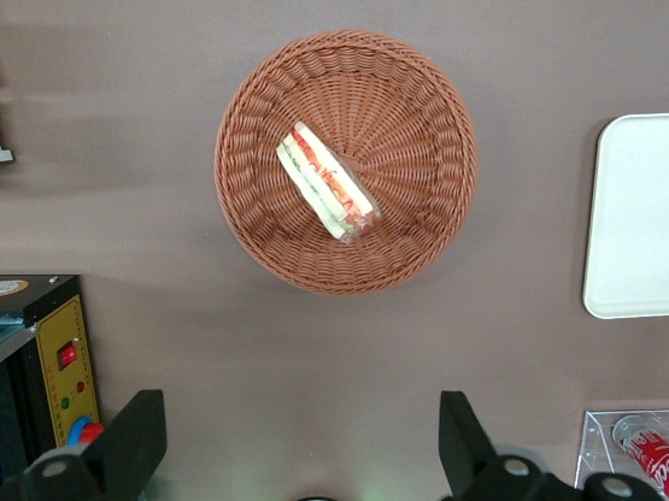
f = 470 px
Judging by depth only, is the sandwich at (328, 181) nearer to the viewer than point (130, 123)? Format: JSON
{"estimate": true}
Judging by depth only, is the basket at (422, 110) nearer to the viewer than point (104, 326)? Format: JSON
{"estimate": true}
Judging by depth only, is point (77, 224) nearer to the viewer than point (650, 499)? Format: JSON
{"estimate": false}
i need the depth for point (241, 305)
In meters, please. Format: JSON
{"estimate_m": 0.625}
distance camera point (81, 353)
In meters, please. Format: JSON
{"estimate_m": 0.604}
Give me the depth of point (74, 112). In meters, please. Format: JSON
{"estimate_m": 0.557}
